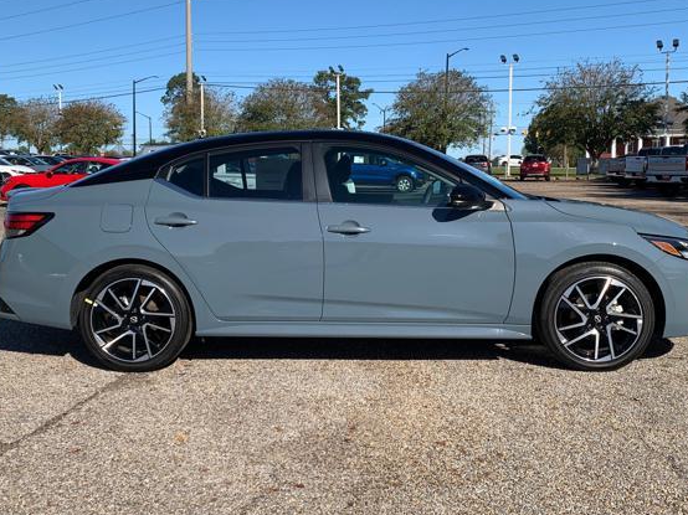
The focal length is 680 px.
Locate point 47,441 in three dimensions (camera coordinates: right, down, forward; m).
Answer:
(-1.53, 0.95, 3.54)

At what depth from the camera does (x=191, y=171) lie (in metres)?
4.57

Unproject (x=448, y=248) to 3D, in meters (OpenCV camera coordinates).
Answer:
(0.67, -0.06, 4.32)

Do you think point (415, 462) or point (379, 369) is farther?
point (379, 369)

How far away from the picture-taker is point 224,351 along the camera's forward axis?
16.6ft

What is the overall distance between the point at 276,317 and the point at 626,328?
228 cm

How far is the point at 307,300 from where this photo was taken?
4.43m

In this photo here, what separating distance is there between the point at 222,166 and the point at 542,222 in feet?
7.00

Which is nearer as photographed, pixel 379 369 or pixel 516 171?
pixel 379 369

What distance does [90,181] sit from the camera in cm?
460

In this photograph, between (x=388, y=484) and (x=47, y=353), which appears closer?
(x=388, y=484)

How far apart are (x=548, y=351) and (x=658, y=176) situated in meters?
21.6

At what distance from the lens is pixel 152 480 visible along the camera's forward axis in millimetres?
3115

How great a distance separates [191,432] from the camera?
11.9ft

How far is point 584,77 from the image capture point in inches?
1953

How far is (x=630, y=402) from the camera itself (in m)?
3.99

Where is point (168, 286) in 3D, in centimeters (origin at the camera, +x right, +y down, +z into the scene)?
(-114, 18, 443)

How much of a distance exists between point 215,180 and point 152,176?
0.42 meters

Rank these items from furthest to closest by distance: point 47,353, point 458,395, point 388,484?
point 47,353 > point 458,395 > point 388,484

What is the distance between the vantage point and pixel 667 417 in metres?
3.78

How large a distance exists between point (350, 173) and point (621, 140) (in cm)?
5048

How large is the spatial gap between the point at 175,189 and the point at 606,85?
50.2 m

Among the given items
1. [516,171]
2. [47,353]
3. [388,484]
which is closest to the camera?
[388,484]
